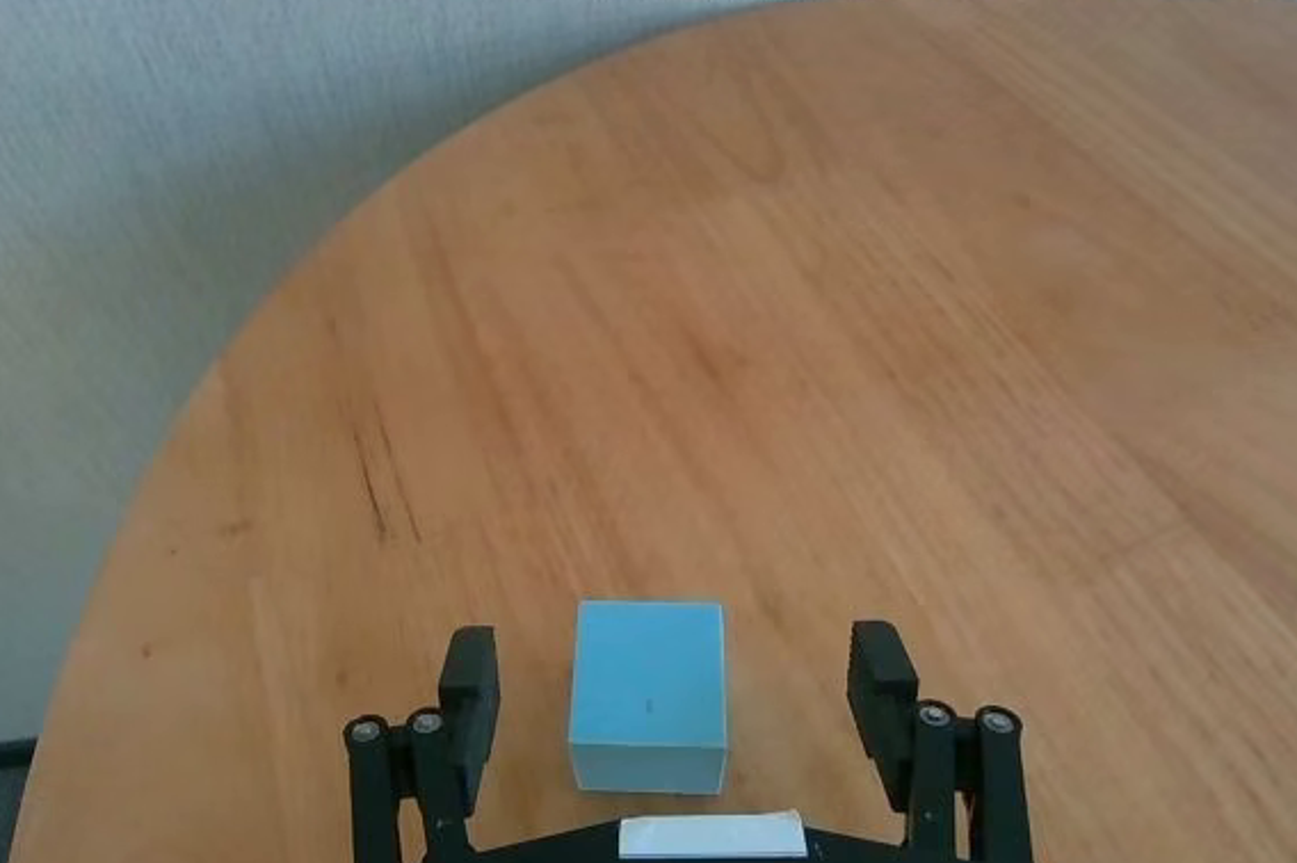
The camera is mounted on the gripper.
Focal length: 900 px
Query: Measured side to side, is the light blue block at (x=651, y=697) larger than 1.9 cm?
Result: yes
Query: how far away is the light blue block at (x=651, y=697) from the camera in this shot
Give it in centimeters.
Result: 17.2 cm
